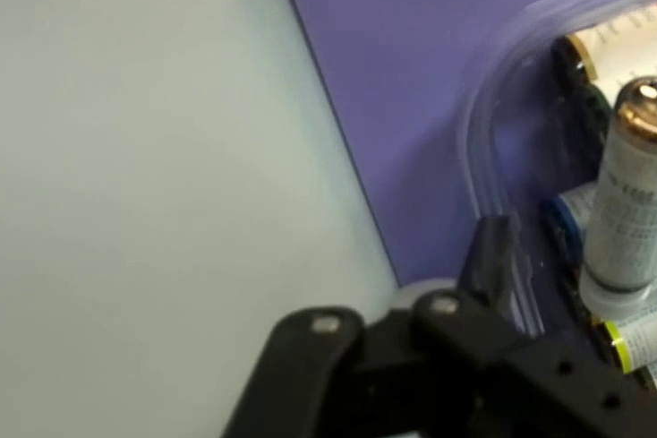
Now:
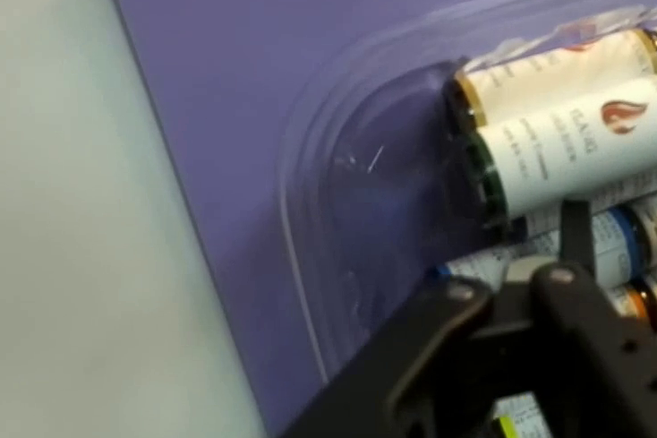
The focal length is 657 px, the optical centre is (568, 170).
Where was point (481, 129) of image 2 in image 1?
[595, 82]
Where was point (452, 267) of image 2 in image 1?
[564, 199]
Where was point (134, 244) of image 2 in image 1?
[309, 187]
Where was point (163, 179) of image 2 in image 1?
[329, 132]
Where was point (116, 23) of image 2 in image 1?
[287, 2]
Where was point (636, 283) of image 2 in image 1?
out of view
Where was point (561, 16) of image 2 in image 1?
out of view
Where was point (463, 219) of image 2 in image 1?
[569, 157]
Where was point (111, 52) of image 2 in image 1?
[284, 27]
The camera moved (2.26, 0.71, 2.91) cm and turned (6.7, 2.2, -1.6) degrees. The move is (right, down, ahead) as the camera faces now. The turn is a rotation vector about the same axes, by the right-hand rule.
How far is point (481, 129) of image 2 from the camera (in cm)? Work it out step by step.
Same point in image 1: (595, 82)
Lens distortion: small
Without the rotation = (595, 82) rotated by (-6.7, -2.2, 1.6) degrees = (571, 160)
Parallax in x = 571 - 481 = 90 px
Pixels from centre = 571 - 568 = 3 px
Depth = (focal length · move right - pixels from centre · move ahead) / parallax = (657 · 2.26 - 3 · 2.91) / 90 = (1484.82 - 8.73) / 90 = 1476.09 / 90 = 16.4 cm
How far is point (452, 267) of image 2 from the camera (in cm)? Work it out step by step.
Same point in image 1: (564, 199)
Lens distortion: small
Without the rotation = (564, 199) rotated by (-6.7, -2.2, 1.6) degrees = (537, 276)
Parallax in x = 537 - 452 = 85 px
Pixels from centre = 537 - 568 = -31 px
Depth = (focal length · move right - pixels from centre · move ahead) / parallax = (657 · 2.26 - (-31) · 2.91) / 85 = (1484.82 - (-90.21)) / 85 = 1575.03 / 85 = 18.5 cm
